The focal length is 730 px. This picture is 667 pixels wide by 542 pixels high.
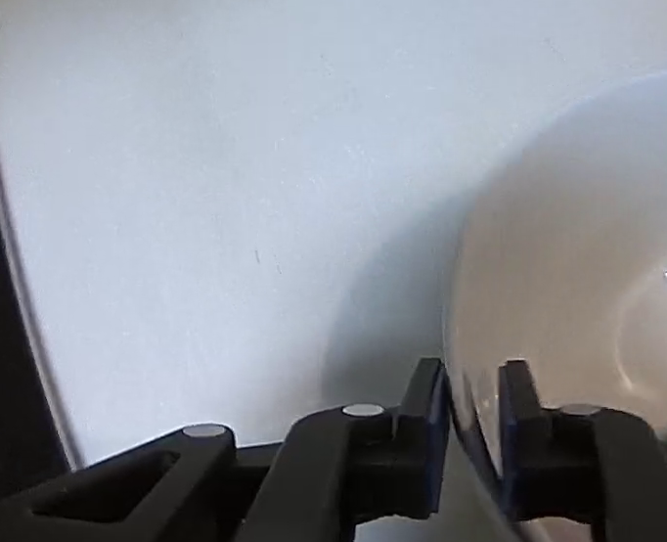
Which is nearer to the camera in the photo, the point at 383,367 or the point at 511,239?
the point at 511,239

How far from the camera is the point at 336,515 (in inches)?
3.09

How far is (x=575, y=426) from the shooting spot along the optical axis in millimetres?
99

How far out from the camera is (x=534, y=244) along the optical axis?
175 millimetres

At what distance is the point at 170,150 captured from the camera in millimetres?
285

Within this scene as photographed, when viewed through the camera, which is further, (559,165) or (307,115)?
(307,115)

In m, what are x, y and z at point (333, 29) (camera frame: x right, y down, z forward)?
(-0.002, -0.105, 0.311)

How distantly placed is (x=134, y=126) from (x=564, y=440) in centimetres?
24.2

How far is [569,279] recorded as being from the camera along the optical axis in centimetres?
18.3

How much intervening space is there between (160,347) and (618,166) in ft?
0.511

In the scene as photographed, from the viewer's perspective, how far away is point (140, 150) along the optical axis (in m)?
0.287

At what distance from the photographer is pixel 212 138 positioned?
0.286 metres

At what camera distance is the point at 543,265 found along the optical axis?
0.177 metres

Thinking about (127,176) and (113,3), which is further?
(113,3)

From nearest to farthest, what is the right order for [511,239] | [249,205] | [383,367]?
1. [511,239]
2. [383,367]
3. [249,205]

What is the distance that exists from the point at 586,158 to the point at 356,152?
0.377 ft

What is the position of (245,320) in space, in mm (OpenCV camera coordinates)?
(-29, 16, 242)

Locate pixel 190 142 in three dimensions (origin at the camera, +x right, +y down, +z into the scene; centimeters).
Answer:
(-5.8, -5.0, 28.6)

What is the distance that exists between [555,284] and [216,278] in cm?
12.0

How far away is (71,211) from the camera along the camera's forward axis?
0.276 meters

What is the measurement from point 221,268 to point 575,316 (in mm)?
124

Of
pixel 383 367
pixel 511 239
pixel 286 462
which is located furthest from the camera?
pixel 383 367

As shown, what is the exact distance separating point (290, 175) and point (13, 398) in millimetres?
130
